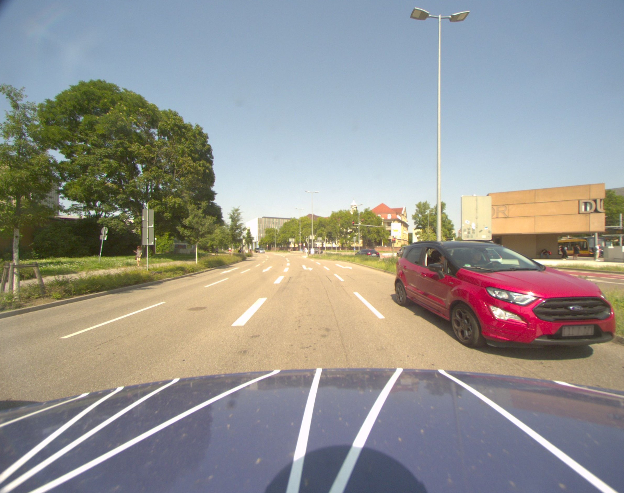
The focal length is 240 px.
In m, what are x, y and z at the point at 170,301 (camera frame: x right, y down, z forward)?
(-4.75, 1.88, 8.16)

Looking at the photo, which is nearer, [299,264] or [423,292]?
[423,292]

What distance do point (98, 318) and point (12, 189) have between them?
4170mm

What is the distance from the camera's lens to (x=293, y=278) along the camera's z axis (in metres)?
13.2

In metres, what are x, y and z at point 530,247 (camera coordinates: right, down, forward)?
(25.92, 0.08, 27.36)

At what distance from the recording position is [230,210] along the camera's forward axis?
30.2 metres

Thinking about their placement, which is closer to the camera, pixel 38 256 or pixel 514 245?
pixel 38 256

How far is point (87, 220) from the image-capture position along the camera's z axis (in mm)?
31204

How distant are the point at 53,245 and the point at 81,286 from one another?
25940mm

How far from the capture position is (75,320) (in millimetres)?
6249

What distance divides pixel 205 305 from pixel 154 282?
6.72m

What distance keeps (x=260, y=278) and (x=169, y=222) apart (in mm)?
17715

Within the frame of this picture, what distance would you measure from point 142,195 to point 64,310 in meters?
22.5

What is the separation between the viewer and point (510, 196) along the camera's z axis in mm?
25571

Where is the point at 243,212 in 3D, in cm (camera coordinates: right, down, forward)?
(-863, -423, 3029)

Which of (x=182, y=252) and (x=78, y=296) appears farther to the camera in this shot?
(x=182, y=252)

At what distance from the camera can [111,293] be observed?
31.5 feet

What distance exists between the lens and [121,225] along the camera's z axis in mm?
23338

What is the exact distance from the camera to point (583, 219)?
22.7 meters

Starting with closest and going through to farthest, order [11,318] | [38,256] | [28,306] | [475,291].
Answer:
[475,291] → [11,318] → [28,306] → [38,256]

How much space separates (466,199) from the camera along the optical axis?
8.40 meters

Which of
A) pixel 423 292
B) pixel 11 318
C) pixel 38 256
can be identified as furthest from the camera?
pixel 38 256

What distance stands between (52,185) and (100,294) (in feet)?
13.0
